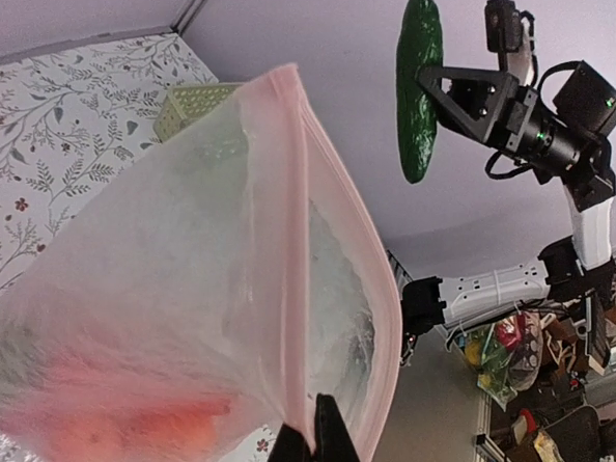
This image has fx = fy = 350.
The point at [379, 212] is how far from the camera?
78.5 centimeters
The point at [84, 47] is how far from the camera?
47.1 centimeters
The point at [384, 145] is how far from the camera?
70.5 centimeters
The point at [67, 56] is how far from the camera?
44.0 centimeters
